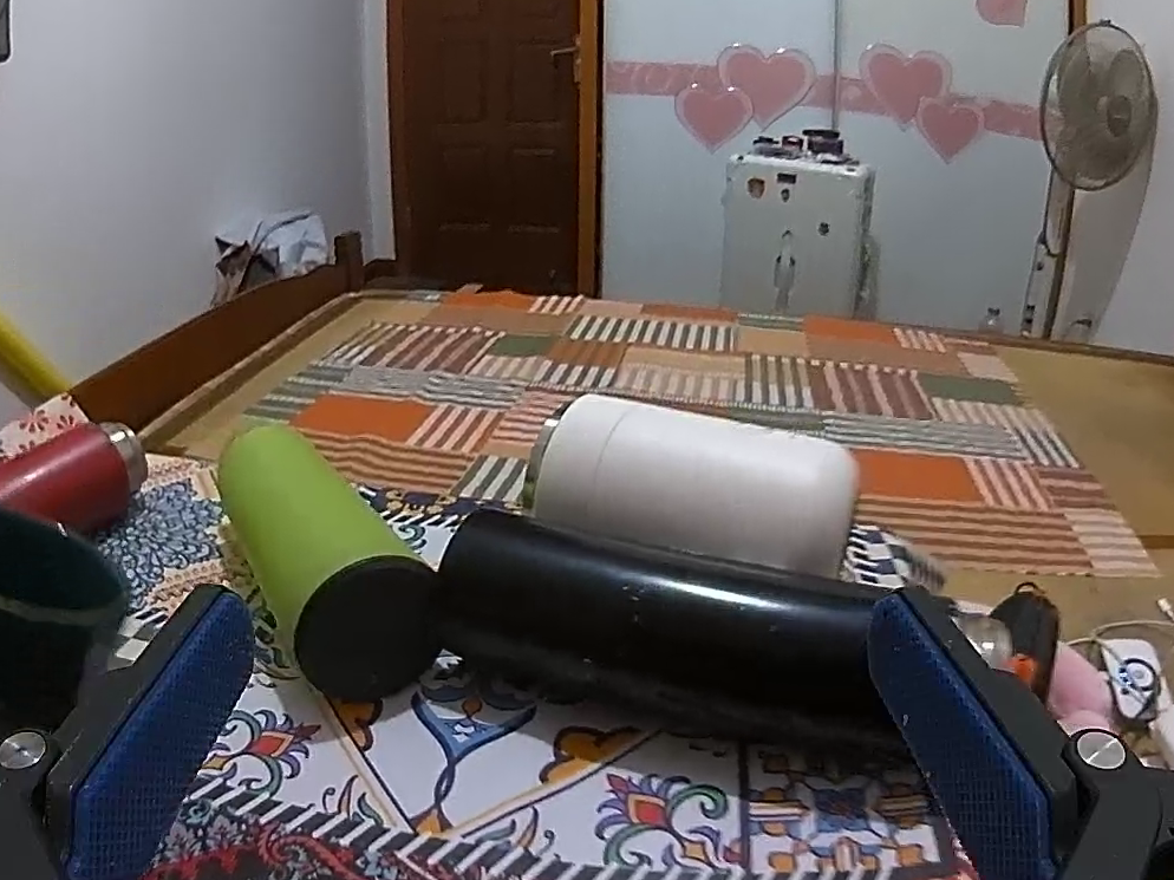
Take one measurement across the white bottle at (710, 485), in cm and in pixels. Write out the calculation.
Actual size ≈ 13.8 cm
Opposite edges: (533, 452), (853, 513)
Size in the image = √((853 - 533)² + (513 - 452)²) = 326 px
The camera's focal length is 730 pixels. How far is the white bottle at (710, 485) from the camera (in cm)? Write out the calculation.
Distance = focal length × actual size / size in the image = 730 × 13.8 / 326 = 30.9 cm
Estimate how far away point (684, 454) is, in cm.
29.6
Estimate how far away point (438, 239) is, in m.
2.95
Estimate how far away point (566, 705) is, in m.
0.27
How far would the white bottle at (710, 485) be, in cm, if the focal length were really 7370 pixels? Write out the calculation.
Distance = focal length × actual size / size in the image = 7370 × 13.8 / 326 = 312.0 cm
